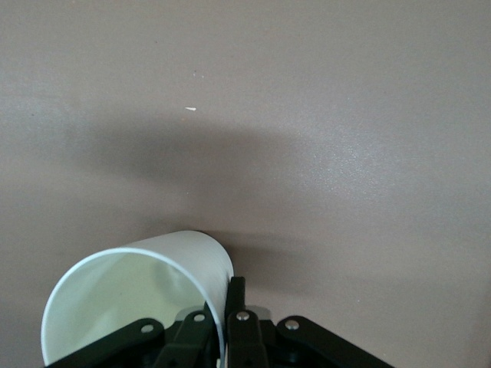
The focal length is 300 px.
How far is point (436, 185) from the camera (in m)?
0.18
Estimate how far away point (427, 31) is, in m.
0.17
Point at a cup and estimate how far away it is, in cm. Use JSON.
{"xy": [159, 276], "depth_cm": 19.2}
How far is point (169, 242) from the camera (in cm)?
15.3
